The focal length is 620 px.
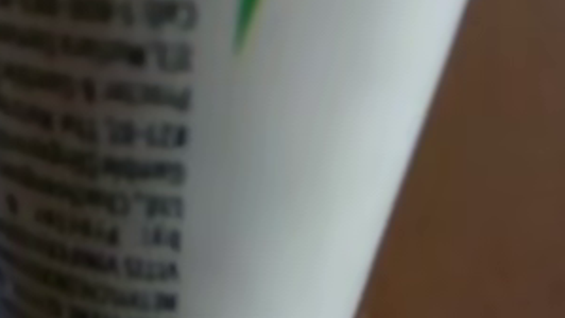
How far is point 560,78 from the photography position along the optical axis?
0.224 meters

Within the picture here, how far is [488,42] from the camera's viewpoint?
21.8 cm

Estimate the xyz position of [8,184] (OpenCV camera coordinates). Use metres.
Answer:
(-0.024, 0.002, 0.051)

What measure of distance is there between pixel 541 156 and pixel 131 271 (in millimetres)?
218

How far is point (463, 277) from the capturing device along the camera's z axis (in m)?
0.291

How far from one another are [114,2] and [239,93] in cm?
1.2

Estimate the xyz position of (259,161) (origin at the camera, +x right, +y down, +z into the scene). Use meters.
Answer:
(-0.002, 0.000, 0.051)

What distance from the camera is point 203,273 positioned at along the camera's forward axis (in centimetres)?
5.6

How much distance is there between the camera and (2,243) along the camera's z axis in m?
0.055

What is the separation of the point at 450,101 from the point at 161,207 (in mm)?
198

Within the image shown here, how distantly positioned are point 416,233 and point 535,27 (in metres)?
0.103

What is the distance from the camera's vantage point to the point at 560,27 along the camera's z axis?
0.212 metres

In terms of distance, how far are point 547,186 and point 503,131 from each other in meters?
0.031

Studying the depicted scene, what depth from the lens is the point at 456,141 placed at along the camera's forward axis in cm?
24.6

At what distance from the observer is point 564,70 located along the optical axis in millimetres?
222

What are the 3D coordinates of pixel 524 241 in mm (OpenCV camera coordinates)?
(94, 32, 274)

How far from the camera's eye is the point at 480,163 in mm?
251
